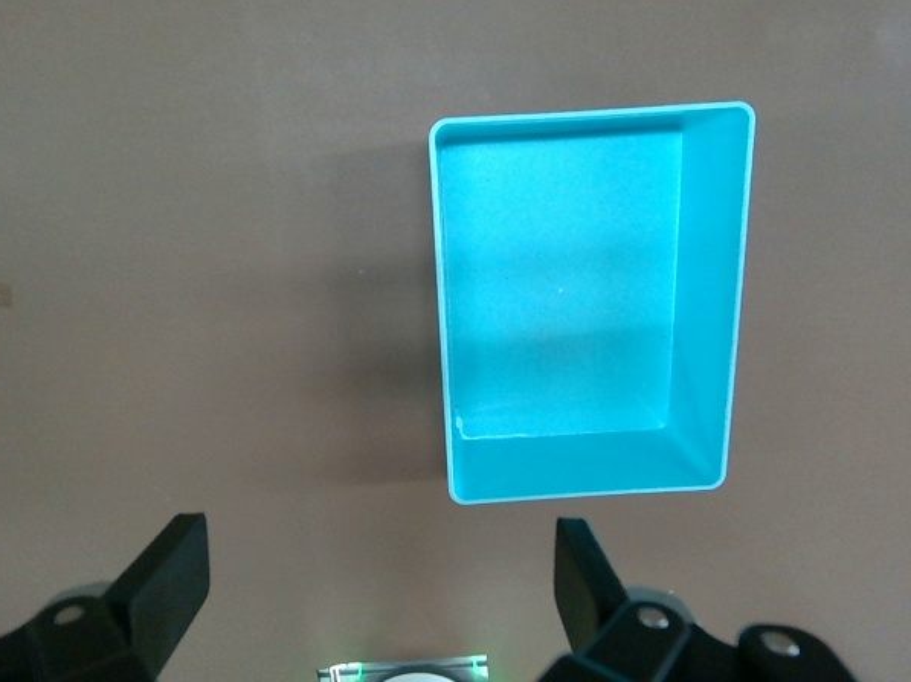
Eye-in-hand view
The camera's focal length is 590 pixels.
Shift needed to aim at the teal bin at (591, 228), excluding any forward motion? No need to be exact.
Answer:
7 inches to the right and 4 inches up to line up with the teal bin.
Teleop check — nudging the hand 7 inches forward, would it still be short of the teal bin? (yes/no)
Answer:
yes
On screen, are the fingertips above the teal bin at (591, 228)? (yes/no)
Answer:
No.
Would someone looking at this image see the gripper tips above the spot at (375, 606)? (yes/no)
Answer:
Yes.
